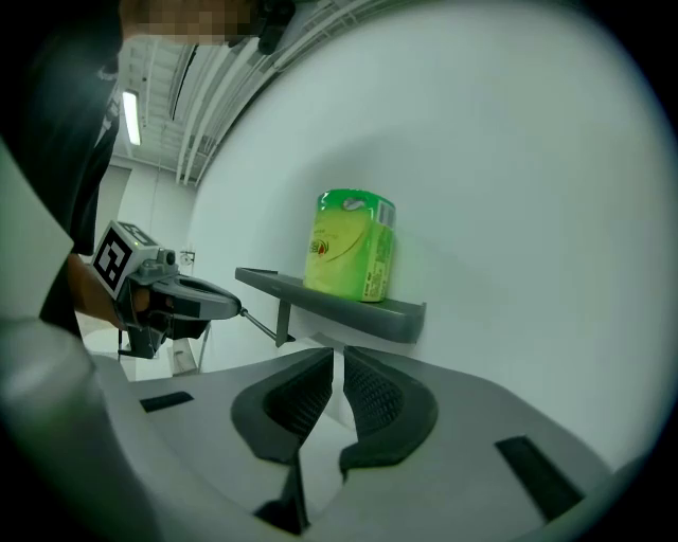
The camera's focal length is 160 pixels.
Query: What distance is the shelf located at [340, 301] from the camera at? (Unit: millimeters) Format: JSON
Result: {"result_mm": 122}
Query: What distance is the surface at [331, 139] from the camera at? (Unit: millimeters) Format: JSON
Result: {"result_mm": 288}
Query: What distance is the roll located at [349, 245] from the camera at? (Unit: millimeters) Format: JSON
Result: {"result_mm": 139}
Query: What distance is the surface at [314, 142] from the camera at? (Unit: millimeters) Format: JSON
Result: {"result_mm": 320}
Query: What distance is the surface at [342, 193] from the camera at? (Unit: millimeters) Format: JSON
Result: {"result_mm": 144}
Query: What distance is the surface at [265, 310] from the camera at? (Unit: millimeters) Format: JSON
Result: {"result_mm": 367}
